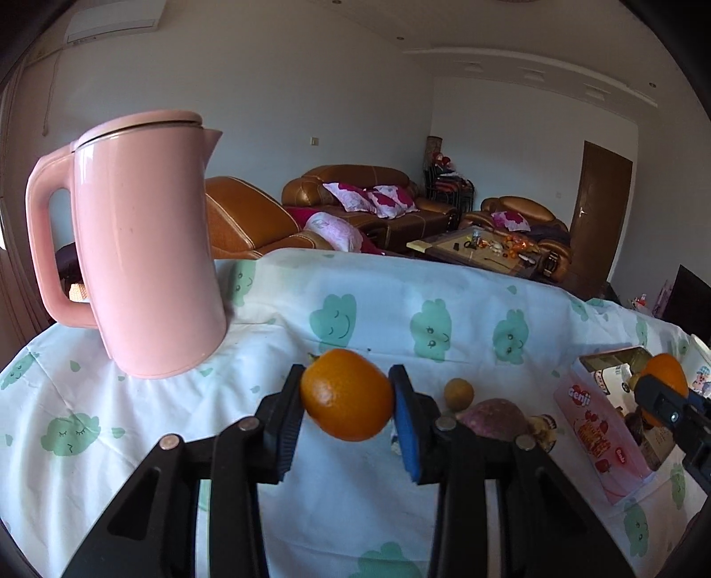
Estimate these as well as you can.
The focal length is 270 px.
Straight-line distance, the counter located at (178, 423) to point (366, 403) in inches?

6.2 inches.

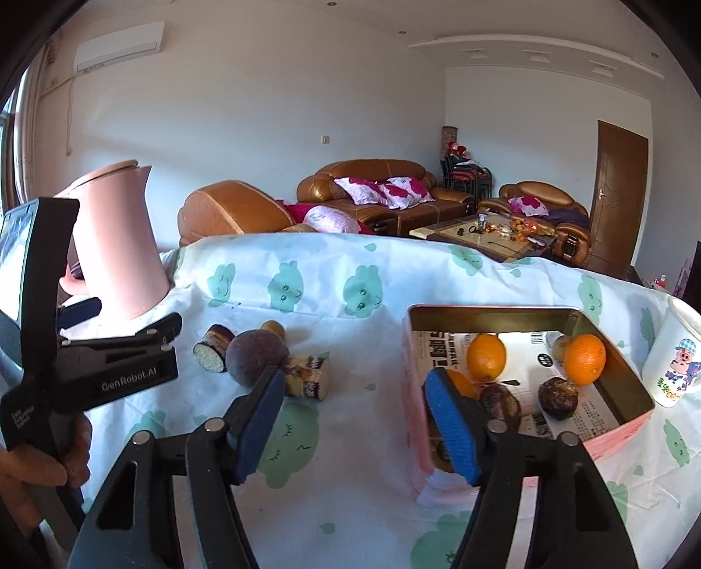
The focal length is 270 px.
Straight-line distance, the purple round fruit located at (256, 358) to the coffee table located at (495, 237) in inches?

72.0 inches.

